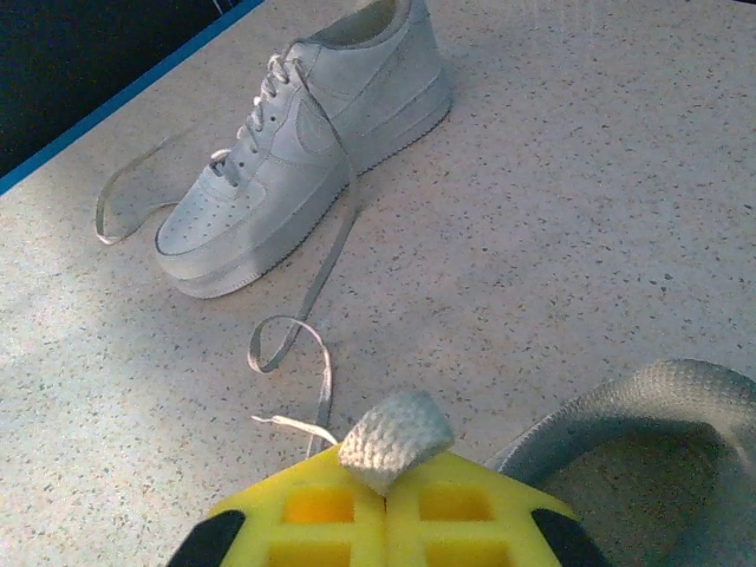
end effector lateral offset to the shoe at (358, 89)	left by 0.7in
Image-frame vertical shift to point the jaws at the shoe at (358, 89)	up
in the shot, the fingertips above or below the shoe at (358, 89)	below
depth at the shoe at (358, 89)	12.8in
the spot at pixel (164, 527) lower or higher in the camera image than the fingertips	lower
